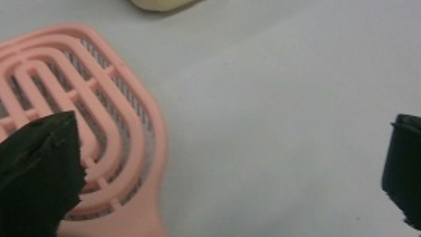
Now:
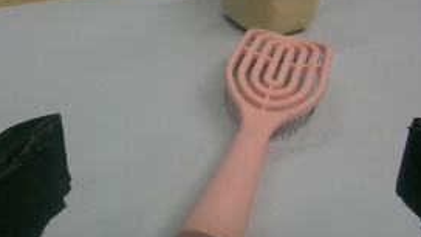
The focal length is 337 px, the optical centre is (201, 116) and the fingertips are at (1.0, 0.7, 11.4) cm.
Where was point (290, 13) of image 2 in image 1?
out of view
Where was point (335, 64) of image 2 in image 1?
[263, 51]
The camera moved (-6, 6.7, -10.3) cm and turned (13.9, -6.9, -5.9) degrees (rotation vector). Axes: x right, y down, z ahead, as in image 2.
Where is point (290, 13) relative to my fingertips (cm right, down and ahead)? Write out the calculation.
In image 1: out of view, so can't triangulate
Depth by eye ≈ 33.3 cm
Right of the camera = (x − centre x) × depth / focal length = (290 − 201) × 33.3 / 337 = 8.8 cm
Down from the camera = (y − centre y) × depth / focal length = (13 − 116) × 33.3 / 337 = -10.2 cm
Offset = (right, down, depth) − fingertips = (8.8, -10.2, 33.3) − (1.0, 0.7, 11.4) = (7.8, -10.9, 21.9) cm
Between the fingers? no
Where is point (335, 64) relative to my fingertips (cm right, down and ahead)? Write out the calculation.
In image 1: (263, 51)
Lens distortion: small
With the camera's turn undone = (263, 51) rotated by (-13.9, 6.9, 5.9) degrees = (307, 142)
Parallax in y = 142 − 64 = 78 px
Pixels from centre = 142 − 116 = 26 px
Depth = (focal length × move down − pixels from centre × move ahead) / parallax = (337 × 6.7 − 26 × (-10.3)) / 78 = (2257.9 − (-267.8)) / 78 = 2525.7 / 78 = 32.4 cm
Right of the camera = (x − centre x) × depth / focal length = (335 − 201) × 32.4 / 337 = 12.9 cm
Down from the camera = (y − centre y) × depth / focal length = (64 − 116) × 32.4 / 337 = -5.0 cm
Offset = (right, down, depth) − fingertips = (12.9, -5.0, 32.4) − (1.0, 0.7, 11.4) = (11.9, -5.7, 21.0) cm
Between the fingers? no
